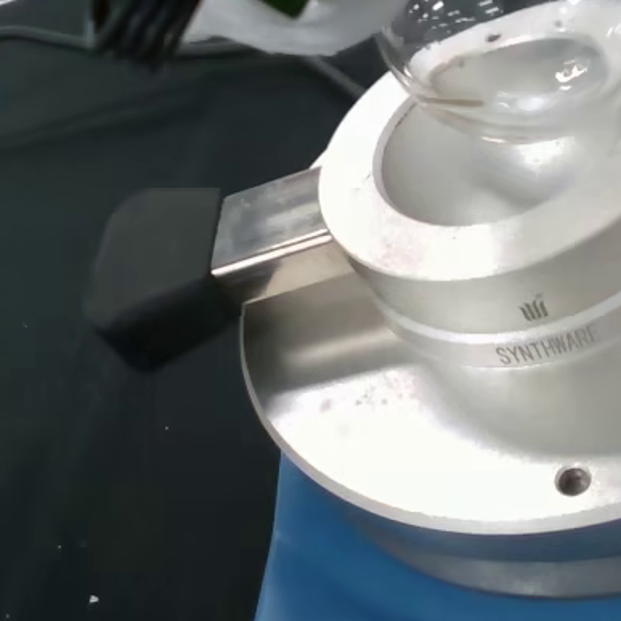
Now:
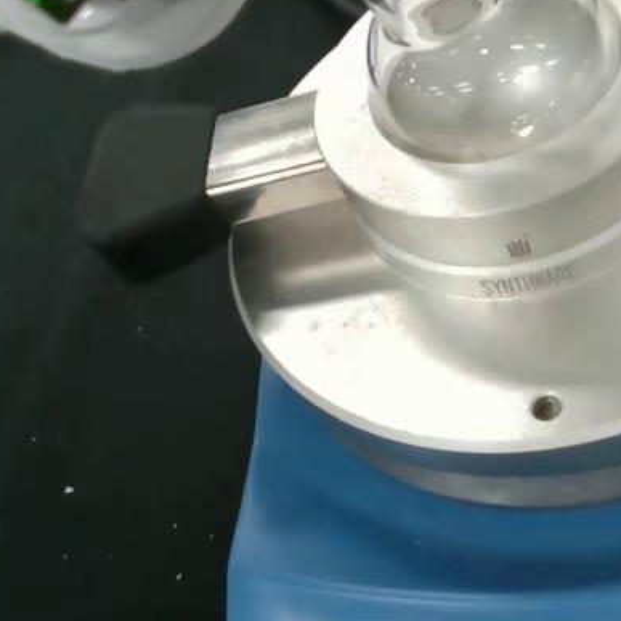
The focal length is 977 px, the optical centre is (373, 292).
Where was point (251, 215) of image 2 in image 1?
[259, 295]
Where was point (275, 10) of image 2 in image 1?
[299, 107]
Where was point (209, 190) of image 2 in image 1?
[214, 270]
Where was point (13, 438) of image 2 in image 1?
[38, 547]
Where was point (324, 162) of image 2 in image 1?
[329, 234]
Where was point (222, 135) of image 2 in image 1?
[228, 216]
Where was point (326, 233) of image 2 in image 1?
[338, 310]
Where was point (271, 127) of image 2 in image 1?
[277, 204]
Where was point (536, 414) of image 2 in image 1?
[563, 489]
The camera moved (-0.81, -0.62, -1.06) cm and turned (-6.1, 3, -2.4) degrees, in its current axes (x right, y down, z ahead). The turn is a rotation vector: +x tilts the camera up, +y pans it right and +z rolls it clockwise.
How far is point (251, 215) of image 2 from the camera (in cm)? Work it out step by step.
Match in image 1: (259, 295)
Lens distortion: small
Without the rotation = (259, 295) rotated by (6.1, -3, 2.4) degrees = (208, 184)
Parallax in x = 208 - 251 = -43 px
Pixels from centre = 208 - 373 = -165 px
Depth = (focal length × move right - pixels from centre × move ahead) / parallax = (977 × (-0.81) - (-165) × (-1.06)) / (-43) = (-791.37 - 174.9) / (-43) = -966.27 / (-43) = 22.5 cm
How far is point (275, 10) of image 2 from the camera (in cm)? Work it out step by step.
Match in image 1: (299, 107)
Lens distortion: small
Without the rotation = (299, 107) rotated by (6.1, -3, 2.4) degrees = (255, -9)
Parallax in x = 255 - 275 = -20 px
Pixels from centre = 255 - 373 = -118 px
Depth = (focal length × move right - pixels from centre × move ahead) / parallax = (977 × (-0.81) - (-118) × (-1.06)) / (-20) = (-791.37 - 125.08) / (-20) = -916.45 / (-20) = 45.8 cm
